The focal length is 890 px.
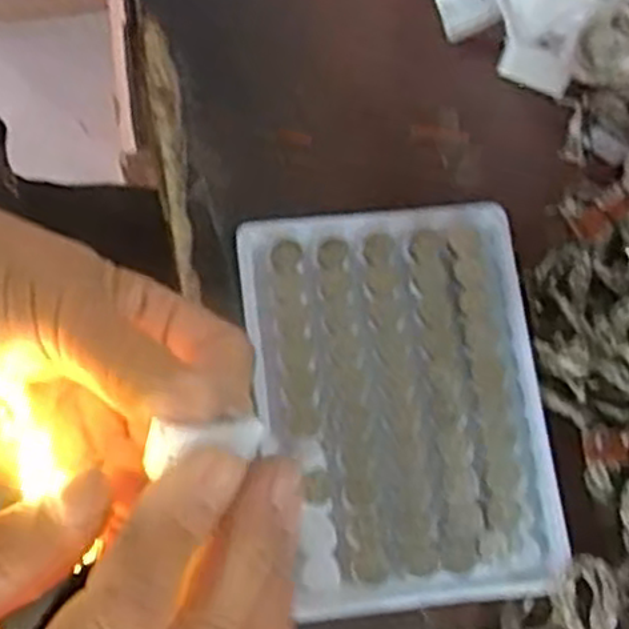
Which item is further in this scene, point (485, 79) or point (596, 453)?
point (485, 79)

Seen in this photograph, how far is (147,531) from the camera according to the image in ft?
0.638

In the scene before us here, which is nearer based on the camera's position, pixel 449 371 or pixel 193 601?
pixel 193 601

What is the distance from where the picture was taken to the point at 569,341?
311mm

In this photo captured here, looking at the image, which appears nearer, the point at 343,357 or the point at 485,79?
the point at 343,357

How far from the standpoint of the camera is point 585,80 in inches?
13.45

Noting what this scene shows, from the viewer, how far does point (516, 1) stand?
33.2 centimetres

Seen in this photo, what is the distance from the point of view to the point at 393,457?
0.291m

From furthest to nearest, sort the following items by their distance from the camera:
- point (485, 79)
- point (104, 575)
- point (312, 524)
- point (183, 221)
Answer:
point (485, 79)
point (183, 221)
point (312, 524)
point (104, 575)

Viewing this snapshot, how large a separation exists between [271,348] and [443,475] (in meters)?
0.069

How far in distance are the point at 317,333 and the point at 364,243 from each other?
0.120 feet

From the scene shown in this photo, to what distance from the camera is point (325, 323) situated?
30.0 cm

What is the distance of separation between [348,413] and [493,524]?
0.058 metres

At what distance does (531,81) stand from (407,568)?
187 millimetres

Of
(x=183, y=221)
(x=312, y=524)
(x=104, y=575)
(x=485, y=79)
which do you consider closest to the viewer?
(x=104, y=575)

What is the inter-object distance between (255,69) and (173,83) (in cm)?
3.2

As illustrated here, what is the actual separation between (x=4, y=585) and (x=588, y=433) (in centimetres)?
18.9

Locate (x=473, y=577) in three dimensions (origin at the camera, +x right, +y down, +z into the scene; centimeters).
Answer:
(5.0, 8.3, 28.2)

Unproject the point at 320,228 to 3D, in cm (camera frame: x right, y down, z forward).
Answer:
(0.2, -2.9, 30.8)

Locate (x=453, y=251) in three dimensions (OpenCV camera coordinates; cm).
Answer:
(4.7, -2.2, 31.0)

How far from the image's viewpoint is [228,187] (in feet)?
1.092

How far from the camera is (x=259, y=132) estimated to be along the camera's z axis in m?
0.339

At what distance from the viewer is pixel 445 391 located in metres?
0.295
